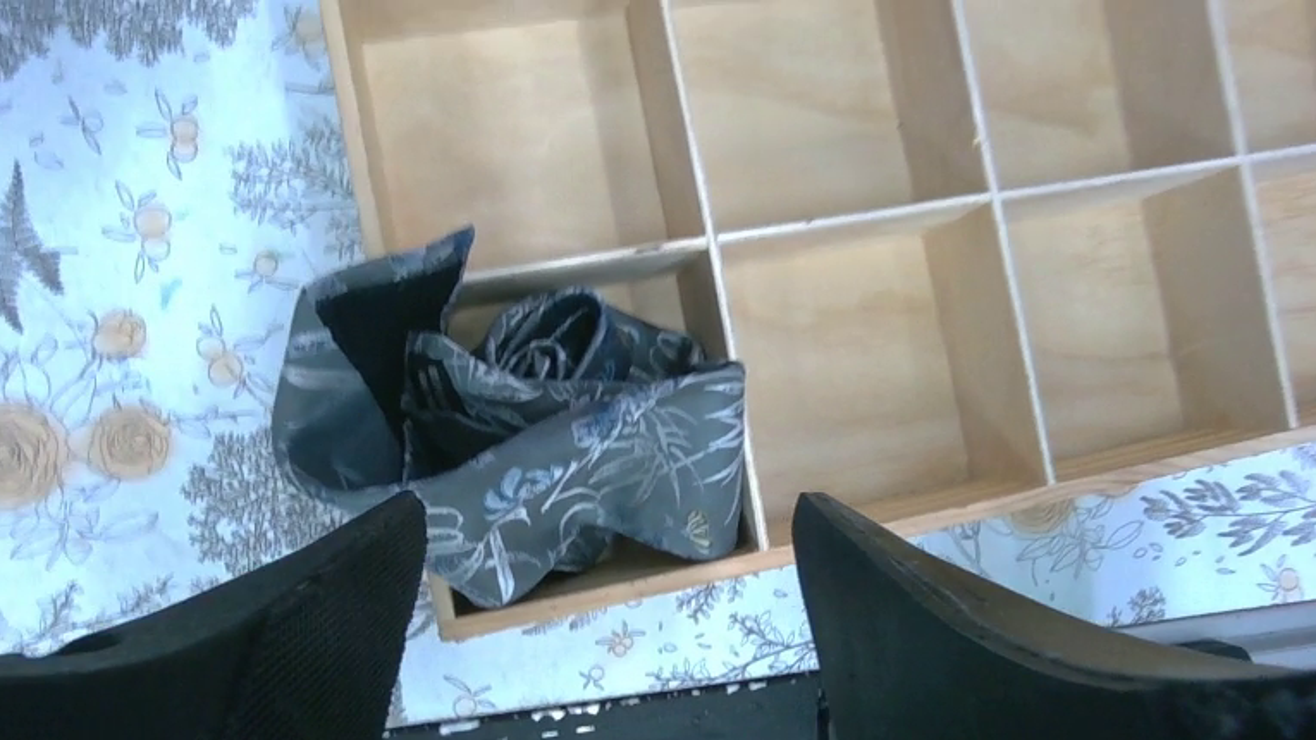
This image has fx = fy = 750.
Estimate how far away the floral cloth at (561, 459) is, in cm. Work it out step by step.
Actual span ≈ 14.8 cm
Edge pixels: (293, 328), (733, 544)
Span in pixels = √((733 - 293)² + (544 - 328)²) = 490 px
Distance = focal length · actual span / span in pixels = 750 · 14.8 / 490 = 22.7 cm
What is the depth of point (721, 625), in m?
0.302
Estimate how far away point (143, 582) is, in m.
0.270
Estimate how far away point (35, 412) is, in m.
0.266
